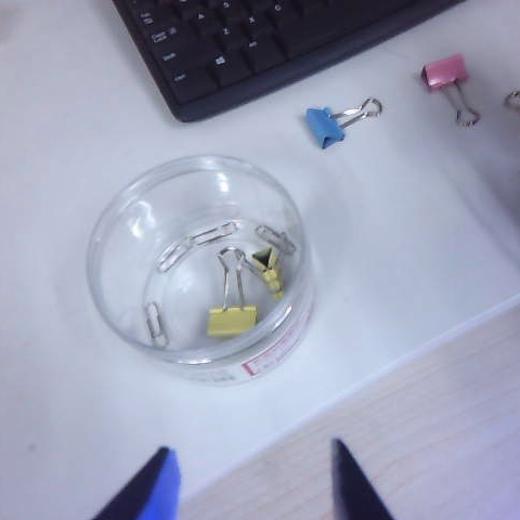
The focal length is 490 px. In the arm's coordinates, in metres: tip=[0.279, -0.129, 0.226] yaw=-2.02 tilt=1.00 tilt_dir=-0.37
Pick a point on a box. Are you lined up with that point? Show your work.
Box: pixel (203, 265)
Spot straight below the gripper: (324, 503)
Offset right in the image: about -0.065 m
Offset up in the image: about 0.119 m
Image right, in the arm's axes = (cos(yaw), sin(yaw)) = (cos(-2.02), sin(-2.02)) = (-0.434, -0.901)
Image up, in the arm's axes = (-sin(yaw), cos(yaw)) = (0.901, -0.434)
Move = offset right * image right + offset up * image up = -0.065 * (-0.434, -0.901) + 0.119 * (0.901, -0.434) = (0.135, 0.007) m
Goal = tip + move = (0.279, -0.129) + (0.135, 0.007) = (0.414, -0.122) m
Distance to move = sqrt(0.135^2 + 0.007^2) = 0.135 m
Lined up (within 0.02 m)? 0.135 >= 0.02, so no
